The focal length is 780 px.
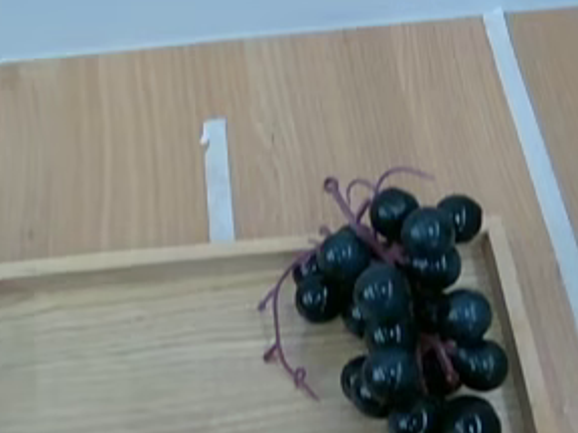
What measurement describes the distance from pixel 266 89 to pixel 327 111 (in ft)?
0.120

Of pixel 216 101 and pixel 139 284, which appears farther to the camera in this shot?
pixel 216 101

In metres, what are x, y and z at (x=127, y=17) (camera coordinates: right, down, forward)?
(-0.086, -0.106, 0.444)

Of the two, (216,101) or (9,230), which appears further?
(216,101)

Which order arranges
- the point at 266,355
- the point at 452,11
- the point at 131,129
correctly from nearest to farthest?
the point at 266,355 < the point at 131,129 < the point at 452,11

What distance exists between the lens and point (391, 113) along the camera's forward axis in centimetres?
42.4

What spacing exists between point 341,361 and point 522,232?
0.114 m

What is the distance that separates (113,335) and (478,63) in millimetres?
246

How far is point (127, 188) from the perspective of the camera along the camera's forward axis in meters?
0.406

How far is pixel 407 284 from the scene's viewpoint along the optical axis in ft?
0.963

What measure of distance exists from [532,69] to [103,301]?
0.856ft

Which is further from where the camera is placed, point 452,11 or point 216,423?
point 452,11

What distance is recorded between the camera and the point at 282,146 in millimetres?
416

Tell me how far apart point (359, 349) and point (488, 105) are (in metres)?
0.163

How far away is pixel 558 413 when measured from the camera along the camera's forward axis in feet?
1.068

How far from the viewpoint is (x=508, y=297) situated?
0.334 metres

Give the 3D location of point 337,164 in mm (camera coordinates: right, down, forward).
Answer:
(25, -26, 408)

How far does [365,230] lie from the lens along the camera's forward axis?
323 mm

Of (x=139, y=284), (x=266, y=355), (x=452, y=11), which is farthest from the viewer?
(x=452, y=11)

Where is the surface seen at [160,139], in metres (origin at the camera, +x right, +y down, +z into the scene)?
(-0.067, -0.039, 0.422)

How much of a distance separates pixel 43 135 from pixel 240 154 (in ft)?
0.348

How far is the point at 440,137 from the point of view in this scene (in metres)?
0.414

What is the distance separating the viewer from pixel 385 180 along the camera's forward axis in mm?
401
